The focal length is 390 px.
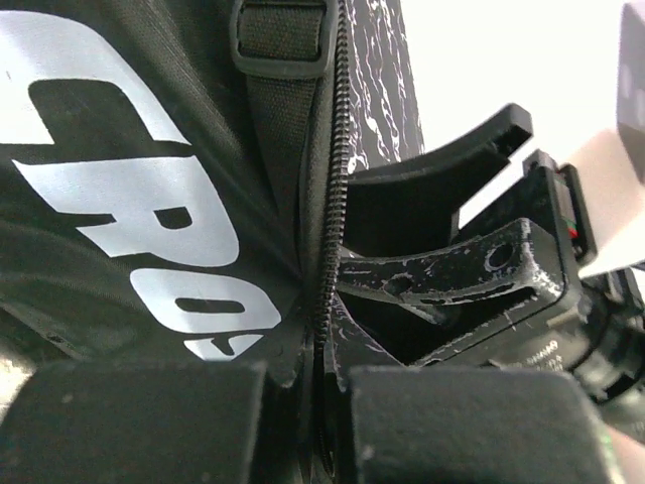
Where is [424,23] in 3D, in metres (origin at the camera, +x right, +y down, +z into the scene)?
(0.162, -0.356, 0.625)

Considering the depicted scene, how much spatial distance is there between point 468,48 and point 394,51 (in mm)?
149

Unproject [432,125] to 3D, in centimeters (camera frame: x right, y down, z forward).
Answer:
(19.3, -21.3, 69.6)

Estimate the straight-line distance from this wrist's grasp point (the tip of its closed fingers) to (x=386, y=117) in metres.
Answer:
0.445

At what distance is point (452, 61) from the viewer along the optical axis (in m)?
0.639

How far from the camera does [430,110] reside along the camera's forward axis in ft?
2.247

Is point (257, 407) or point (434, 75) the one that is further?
point (434, 75)

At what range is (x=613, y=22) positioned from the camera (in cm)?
53.1

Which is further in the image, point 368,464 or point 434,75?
point 434,75

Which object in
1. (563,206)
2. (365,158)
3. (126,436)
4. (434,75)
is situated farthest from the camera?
(434,75)

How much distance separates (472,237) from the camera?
0.159 meters

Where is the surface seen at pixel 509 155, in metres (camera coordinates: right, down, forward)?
(0.075, -0.036, 0.159)

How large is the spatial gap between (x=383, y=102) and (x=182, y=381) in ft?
1.784

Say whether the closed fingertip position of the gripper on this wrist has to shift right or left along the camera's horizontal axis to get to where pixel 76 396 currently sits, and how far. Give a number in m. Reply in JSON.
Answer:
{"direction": "left", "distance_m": 0.018}

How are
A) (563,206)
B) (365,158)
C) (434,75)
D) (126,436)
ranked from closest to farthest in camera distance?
(126,436)
(563,206)
(365,158)
(434,75)

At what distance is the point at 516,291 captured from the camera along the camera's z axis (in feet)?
0.345

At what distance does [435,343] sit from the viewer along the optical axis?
133mm

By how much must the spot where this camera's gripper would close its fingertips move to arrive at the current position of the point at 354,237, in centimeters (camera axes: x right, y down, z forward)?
(1.8, -2.4, 5.5)

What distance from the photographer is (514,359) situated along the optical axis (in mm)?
133

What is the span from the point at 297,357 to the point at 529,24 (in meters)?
0.675

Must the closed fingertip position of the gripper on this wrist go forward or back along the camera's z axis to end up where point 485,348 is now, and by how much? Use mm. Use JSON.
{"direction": "back", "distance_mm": 33}

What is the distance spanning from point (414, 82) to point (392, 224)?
20.22 inches

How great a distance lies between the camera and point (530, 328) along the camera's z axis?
0.105 metres

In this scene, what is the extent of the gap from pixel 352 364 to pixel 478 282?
4.9 cm

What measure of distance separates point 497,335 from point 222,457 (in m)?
0.100

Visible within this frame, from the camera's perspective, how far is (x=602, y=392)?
0.154m

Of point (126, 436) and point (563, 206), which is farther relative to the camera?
point (563, 206)
